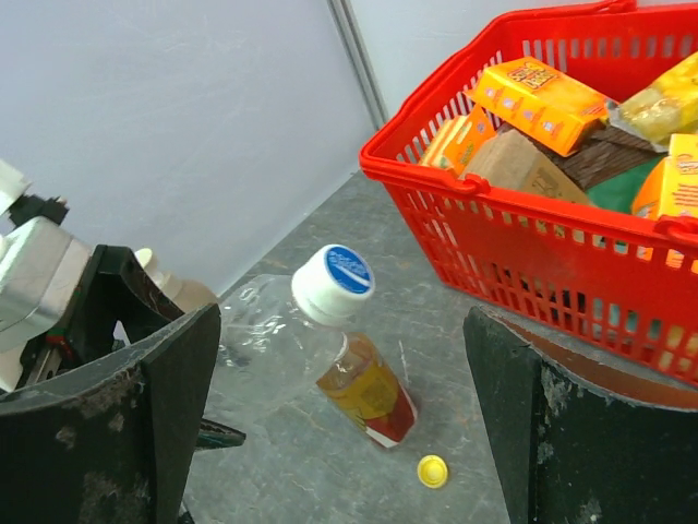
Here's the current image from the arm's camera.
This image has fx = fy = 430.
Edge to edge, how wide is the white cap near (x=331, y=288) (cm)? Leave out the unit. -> 3.4
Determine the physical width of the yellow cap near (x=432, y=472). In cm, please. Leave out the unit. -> 3.1
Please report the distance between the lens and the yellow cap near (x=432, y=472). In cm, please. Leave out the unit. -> 44.5
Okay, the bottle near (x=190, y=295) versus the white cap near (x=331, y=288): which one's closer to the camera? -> white cap
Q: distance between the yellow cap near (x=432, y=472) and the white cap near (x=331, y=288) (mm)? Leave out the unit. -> 355
